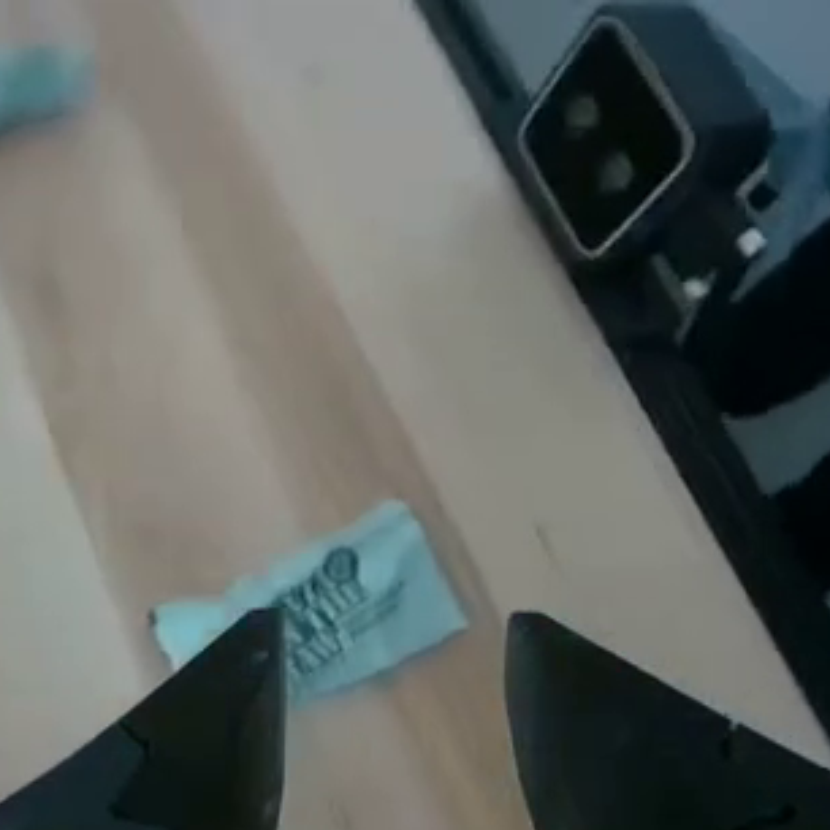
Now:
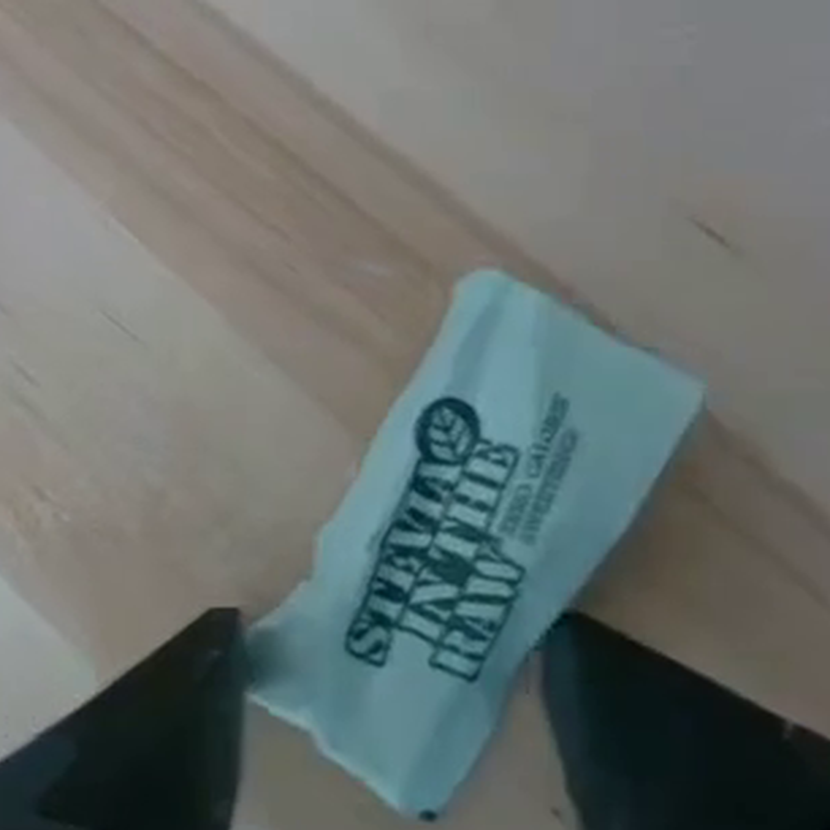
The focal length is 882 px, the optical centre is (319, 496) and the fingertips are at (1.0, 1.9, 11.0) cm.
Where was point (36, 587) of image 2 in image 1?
[102, 545]
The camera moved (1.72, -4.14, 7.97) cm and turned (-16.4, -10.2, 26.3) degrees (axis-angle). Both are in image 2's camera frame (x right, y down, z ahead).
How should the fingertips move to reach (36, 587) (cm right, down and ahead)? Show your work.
Match in image 1: (102, 545)
Lens distortion: small
Corrected for the turn = (102, 545) rotated by (16.4, 10.2, -26.3) degrees = (243, 355)
Parallax in y = 355 - 587 = -232 px
Pixels from centre = 355 - 496 = -141 px
Depth = (focal length · move down - pixels from centre · move ahead) / parallax = (882 · (-4.14) - (-141) · 7.97) / (-232) = (-3651.48 - (-1123.77)) / (-232) = -2527.71 / (-232) = 10.9 cm
Right of the camera = (x - centre x) · depth / focal length = (36 - 319) · 10.9 / 882 = -3.5 cm
Down from the camera = (y - centre y) · depth / focal length = (587 - 496) · 10.9 / 882 = 1.1 cm
From the fingertips = (right, down, depth) - fingertips = (-3.5, 1.1, 10.9) - (1.0, 1.9, 11.0) = (-4.5, -0.8, -0.1) cm
Between the fingers? maybe
